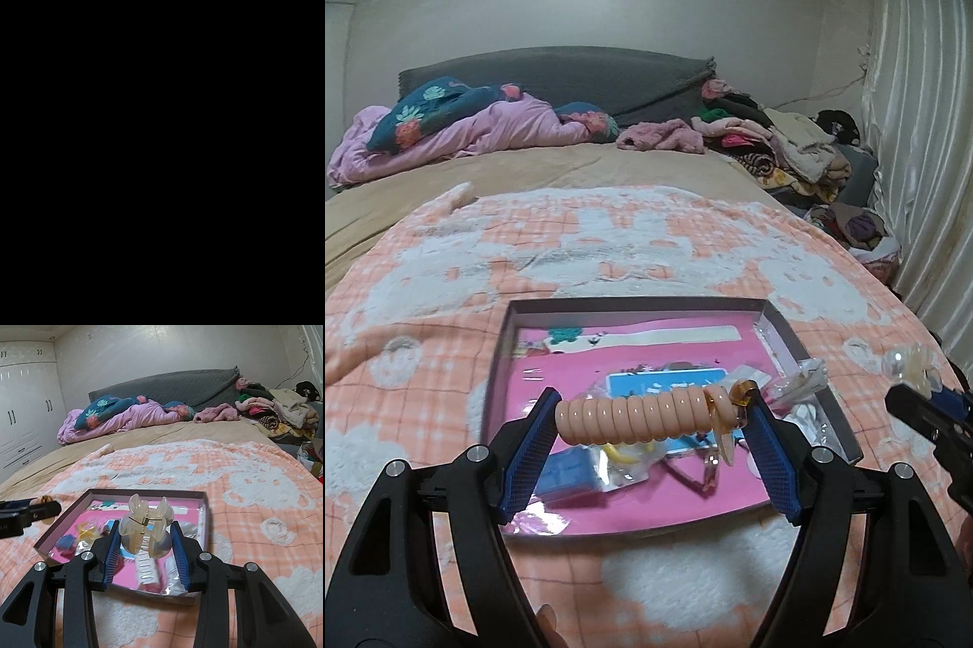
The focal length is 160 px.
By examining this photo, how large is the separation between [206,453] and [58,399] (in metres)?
2.940

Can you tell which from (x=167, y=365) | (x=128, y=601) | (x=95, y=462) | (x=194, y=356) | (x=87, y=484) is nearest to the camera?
(x=128, y=601)

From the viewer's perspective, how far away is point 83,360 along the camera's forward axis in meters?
1.853

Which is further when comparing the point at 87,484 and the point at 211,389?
the point at 211,389

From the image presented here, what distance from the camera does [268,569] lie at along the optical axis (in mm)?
179

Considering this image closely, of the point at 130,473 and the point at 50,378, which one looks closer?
the point at 130,473

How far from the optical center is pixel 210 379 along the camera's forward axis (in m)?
1.608

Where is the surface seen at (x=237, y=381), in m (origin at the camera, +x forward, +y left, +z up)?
(1.478, -0.957, 1.251)

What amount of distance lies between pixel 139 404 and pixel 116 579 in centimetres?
178.3

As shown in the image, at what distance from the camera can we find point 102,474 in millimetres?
582

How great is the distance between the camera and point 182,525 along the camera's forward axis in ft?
0.701

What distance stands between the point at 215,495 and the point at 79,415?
1782 millimetres

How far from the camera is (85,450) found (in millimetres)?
1065

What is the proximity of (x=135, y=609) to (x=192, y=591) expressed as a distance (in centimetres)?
16.7

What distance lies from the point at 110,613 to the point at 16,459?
246.3cm

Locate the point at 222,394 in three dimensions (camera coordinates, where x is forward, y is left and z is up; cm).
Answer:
(163.4, -77.9, 111.2)

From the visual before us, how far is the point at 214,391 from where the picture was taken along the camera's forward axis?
164.6cm

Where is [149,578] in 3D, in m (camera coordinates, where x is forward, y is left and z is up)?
(0.178, 0.013, -0.115)

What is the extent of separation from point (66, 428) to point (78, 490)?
1.417 meters

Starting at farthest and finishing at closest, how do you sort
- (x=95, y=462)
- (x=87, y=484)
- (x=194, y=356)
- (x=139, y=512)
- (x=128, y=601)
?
(x=194, y=356)
(x=95, y=462)
(x=87, y=484)
(x=128, y=601)
(x=139, y=512)

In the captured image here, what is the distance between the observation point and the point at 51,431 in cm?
214.1

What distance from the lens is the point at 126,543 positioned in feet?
0.348

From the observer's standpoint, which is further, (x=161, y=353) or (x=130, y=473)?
(x=161, y=353)
